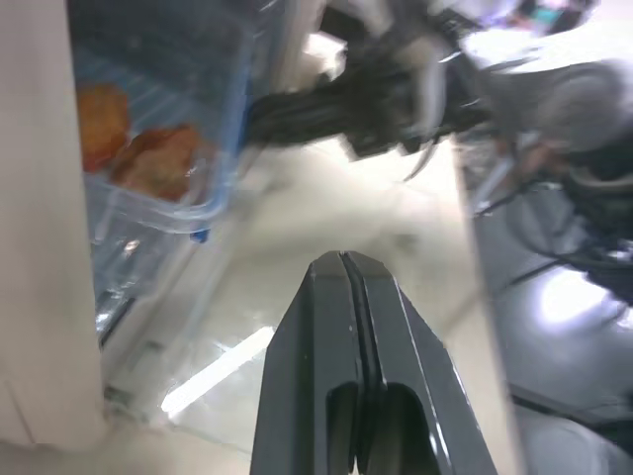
Q: which is deeper point (345, 233) or point (379, 195)
A: My answer is point (379, 195).
Q: which is deeper point (458, 268) or point (177, 428)
A: My answer is point (458, 268).
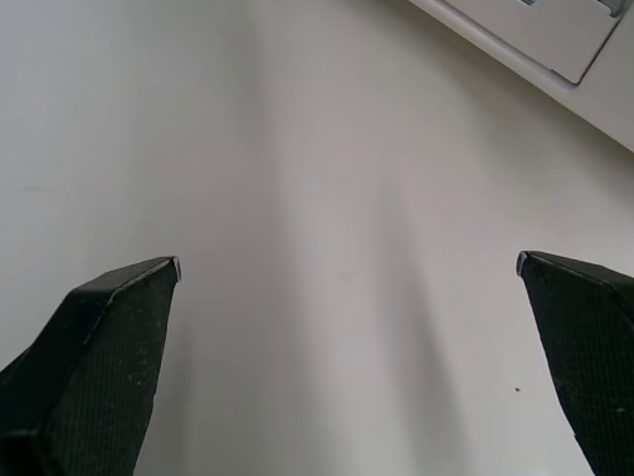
Q: which is deeper point (264, 101) or point (613, 305)
A: My answer is point (264, 101).
Q: which is deeper point (414, 108) or point (223, 466)
A: My answer is point (414, 108).
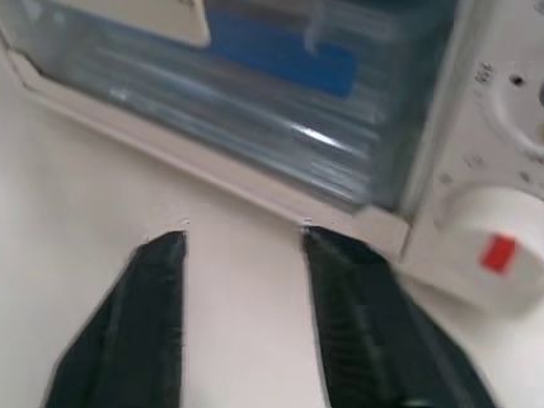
Q: which is deeper point (56, 273) or point (455, 121)
A: My answer is point (56, 273).
Q: which is deeper point (313, 214) or point (94, 223)
A: My answer is point (94, 223).
